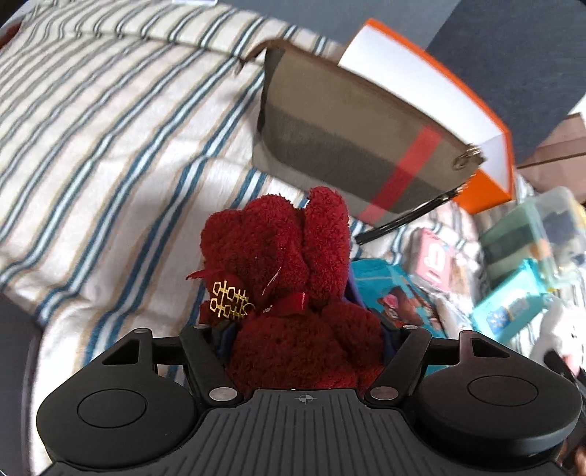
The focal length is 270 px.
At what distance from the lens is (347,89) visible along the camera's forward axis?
0.652 ft

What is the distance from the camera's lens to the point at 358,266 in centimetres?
25.7

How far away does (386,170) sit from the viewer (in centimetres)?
24.3

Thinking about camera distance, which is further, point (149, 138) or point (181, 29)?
point (181, 29)

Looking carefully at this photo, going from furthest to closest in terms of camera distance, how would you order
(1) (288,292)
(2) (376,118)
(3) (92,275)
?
(2) (376,118), (3) (92,275), (1) (288,292)

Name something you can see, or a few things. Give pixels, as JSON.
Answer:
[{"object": "fuzzy dark-red plush bear", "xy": [293, 293]}]

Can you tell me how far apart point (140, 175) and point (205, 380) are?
9.16 inches

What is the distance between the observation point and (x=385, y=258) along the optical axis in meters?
0.289

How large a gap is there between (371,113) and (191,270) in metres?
0.201

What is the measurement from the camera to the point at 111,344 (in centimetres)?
14.1

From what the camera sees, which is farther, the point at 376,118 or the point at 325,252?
the point at 376,118

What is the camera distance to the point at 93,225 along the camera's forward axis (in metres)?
0.192

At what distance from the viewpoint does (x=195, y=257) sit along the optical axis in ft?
0.718

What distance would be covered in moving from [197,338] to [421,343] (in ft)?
0.262

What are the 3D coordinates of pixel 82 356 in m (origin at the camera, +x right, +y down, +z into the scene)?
(-0.146, 0.071, 0.127)

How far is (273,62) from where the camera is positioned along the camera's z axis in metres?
0.191

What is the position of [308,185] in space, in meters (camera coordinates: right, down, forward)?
(0.006, -0.063, 0.269)

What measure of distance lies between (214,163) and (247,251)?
0.157 meters
